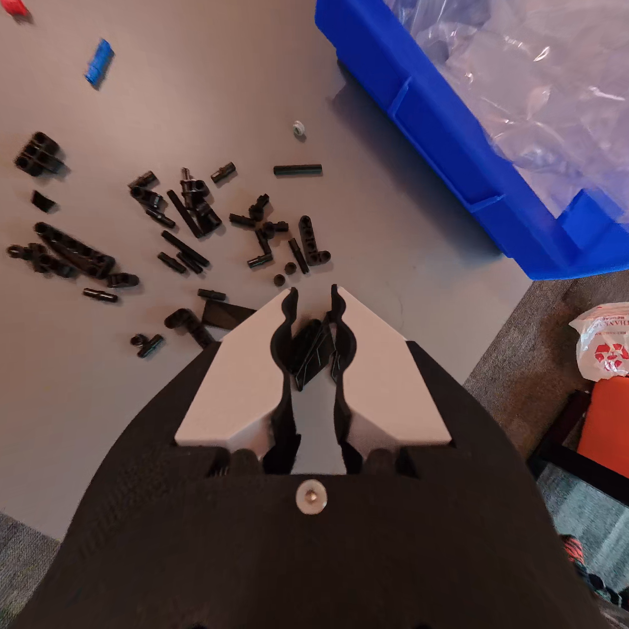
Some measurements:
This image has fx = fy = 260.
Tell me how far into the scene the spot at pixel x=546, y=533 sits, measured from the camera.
1.9 in
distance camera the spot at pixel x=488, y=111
5.3 in
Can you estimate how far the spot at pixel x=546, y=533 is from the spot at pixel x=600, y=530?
75.9 in
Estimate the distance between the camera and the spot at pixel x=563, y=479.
44.8 in
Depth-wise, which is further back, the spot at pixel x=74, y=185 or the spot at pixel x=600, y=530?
the spot at pixel x=600, y=530
